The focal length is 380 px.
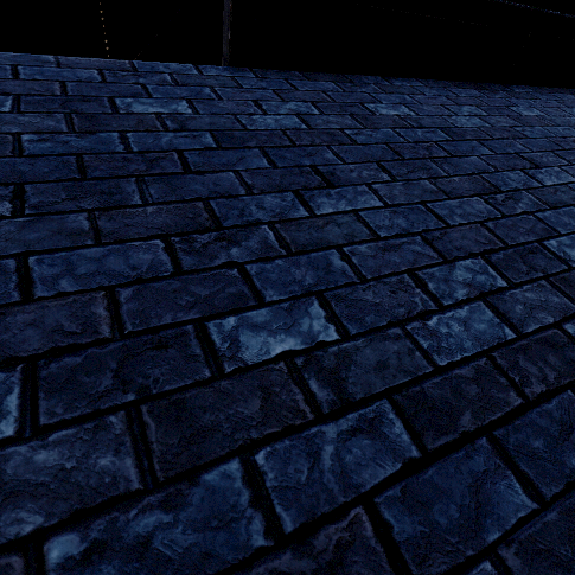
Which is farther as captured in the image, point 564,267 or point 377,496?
point 564,267

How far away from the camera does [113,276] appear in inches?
43.3

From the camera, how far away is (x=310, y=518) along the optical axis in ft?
2.37

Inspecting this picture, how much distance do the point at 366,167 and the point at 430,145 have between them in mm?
631

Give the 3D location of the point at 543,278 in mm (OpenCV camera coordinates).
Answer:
(1006, -36, 1428)

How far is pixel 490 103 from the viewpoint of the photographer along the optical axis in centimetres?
310

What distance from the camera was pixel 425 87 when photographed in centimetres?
311

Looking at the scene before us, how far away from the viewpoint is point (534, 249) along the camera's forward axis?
1.57 meters

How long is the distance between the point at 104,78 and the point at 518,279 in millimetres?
2234

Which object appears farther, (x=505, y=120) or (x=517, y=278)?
(x=505, y=120)

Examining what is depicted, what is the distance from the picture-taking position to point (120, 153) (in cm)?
158

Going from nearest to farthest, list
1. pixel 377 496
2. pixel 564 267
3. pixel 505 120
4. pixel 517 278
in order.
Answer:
pixel 377 496
pixel 517 278
pixel 564 267
pixel 505 120

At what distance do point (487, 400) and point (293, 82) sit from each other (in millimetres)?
2382

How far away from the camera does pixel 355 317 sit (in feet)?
3.70

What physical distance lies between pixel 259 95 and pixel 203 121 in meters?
0.56

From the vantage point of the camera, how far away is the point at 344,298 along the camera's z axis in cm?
118

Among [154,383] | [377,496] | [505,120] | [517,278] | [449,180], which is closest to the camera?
[377,496]

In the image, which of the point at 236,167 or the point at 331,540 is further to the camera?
the point at 236,167

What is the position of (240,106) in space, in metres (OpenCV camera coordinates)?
(-0.25, -1.00, 2.14)

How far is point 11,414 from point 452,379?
1033 mm

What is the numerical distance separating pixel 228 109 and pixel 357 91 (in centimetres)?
111

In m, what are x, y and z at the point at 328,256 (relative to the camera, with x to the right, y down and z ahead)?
(0.15, -0.11, 1.32)

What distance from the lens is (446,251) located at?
4.76 feet
